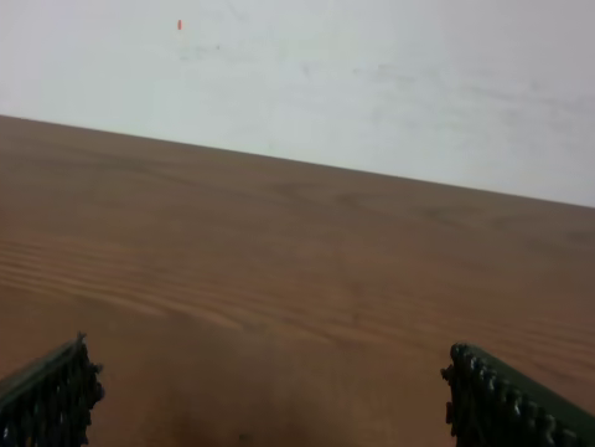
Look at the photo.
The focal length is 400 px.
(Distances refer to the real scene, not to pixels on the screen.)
Any idea how far the spot at pixel (443, 262) is from the spot at pixel (282, 90)? Answer in a sentence.
Answer: The spot at pixel (443, 262) and the spot at pixel (282, 90) sit about 326 millimeters from each other.
Of the two, the spot at pixel (516, 36) and the spot at pixel (252, 303), which is closest to the camera? Answer in a sentence.
Answer: From the camera's viewpoint, the closer of the spot at pixel (516, 36) and the spot at pixel (252, 303) is the spot at pixel (252, 303).
For my depth test, please say which of the spot at pixel (443, 262) and the spot at pixel (391, 210) is the farther object. Answer in a sentence.
Answer: Between the spot at pixel (443, 262) and the spot at pixel (391, 210), the greater distance from the camera belongs to the spot at pixel (391, 210).
Guess how far the spot at pixel (550, 273) is from the lens. Answer in a sentence.
Answer: Along the camera's viewing axis, the spot at pixel (550, 273) is 454 millimeters out.
Depth estimate for the spot at pixel (21, 134), please. Answer in a sentence.
Answer: The spot at pixel (21, 134) sits 568 millimeters from the camera.
I'd like the distance from the camera to the spot at pixel (282, 90). Answer in a sentence.
Answer: Relative to the camera, the spot at pixel (282, 90) sits at a depth of 580 millimeters.
Between the spot at pixel (21, 134) and the spot at pixel (550, 273), how far is it? Answer in a sentence.
Answer: The Euclidean distance from the spot at pixel (550, 273) to the spot at pixel (21, 134) measures 718 millimeters.
